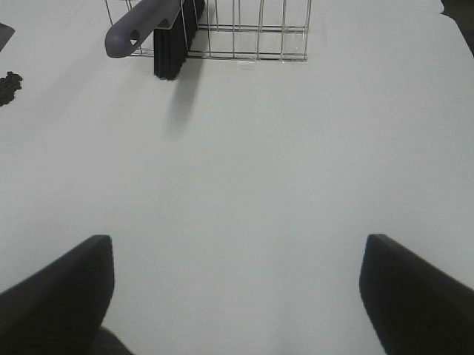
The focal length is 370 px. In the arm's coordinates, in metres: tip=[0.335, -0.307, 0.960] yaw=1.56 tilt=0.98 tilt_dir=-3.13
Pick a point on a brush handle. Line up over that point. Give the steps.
Brush handle: at (127, 33)
Going straight down, the gripper lands: below the picture
Error right in the picture ≈ -0.110 m
Error up in the picture ≈ 0.284 m
Picture right, in the arm's axes = (cos(yaw), sin(yaw)) = (cos(1.56), sin(1.56)) = (0.011, 1.000)
Picture up, in the arm's axes = (-sin(yaw), cos(yaw)) = (-1.000, 0.011)
Move = error right * picture right + error up * picture up = -0.110 * (0.011, 1.000) + 0.284 * (-1.000, 0.011) = (-0.285, -0.107) m
New position = tip + move = (0.335, -0.307) + (-0.285, -0.107) = (0.050, -0.414) m
Length of the move = sqrt((-0.285)^2 + (-0.107)^2) = 0.304 m
Lined up to begin with (within 0.02 m)? 0.304 >= 0.02, so no
